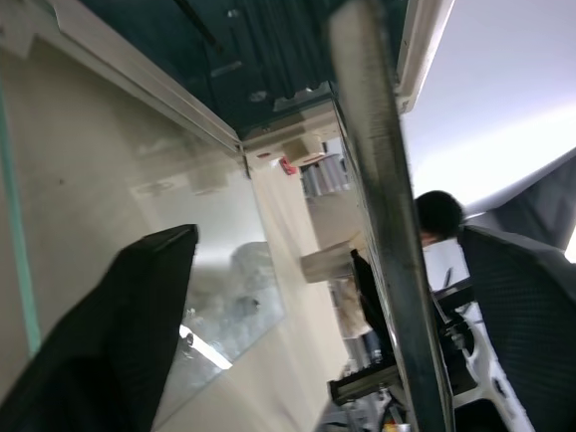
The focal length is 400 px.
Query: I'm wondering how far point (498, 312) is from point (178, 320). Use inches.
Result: 2.6 inches
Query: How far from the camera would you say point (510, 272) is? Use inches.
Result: 3.0 inches
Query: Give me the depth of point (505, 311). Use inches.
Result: 3.0 inches
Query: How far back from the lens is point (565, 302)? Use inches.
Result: 2.4 inches
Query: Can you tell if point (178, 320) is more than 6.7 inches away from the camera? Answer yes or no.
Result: No
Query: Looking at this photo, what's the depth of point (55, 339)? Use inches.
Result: 2.5 inches
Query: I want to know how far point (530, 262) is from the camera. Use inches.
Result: 2.8 inches
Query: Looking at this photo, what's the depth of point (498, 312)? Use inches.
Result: 3.1 inches
